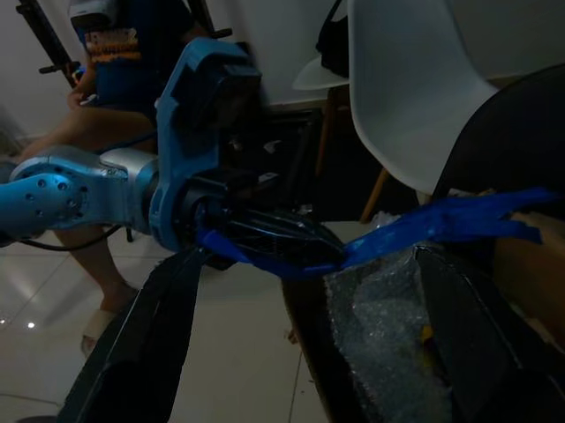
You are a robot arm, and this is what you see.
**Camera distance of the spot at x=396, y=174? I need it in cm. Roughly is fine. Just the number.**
82

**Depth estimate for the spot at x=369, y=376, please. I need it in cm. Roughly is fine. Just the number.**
34

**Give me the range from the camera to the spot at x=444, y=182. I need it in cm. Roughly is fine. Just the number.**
49

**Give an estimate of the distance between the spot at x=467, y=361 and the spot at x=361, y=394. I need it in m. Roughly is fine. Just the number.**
0.30

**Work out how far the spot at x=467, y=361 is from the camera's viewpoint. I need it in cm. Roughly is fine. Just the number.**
8

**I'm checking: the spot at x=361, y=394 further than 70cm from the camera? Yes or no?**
No

